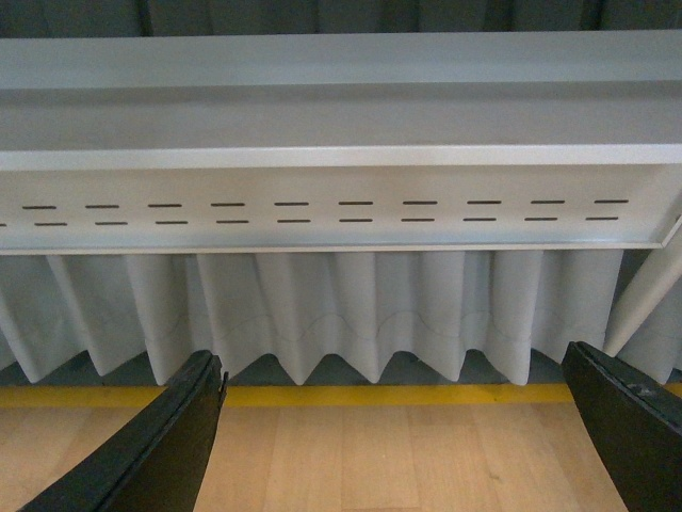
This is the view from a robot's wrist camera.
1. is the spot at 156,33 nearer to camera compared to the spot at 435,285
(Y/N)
Y
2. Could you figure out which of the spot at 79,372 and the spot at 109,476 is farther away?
the spot at 79,372
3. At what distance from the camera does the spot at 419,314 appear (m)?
0.78 m
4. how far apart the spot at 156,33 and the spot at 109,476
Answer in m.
0.67 m
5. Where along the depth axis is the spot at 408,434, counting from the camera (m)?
0.73 m
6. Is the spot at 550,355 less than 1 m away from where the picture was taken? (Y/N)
Y
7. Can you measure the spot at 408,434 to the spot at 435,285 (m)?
0.26 m
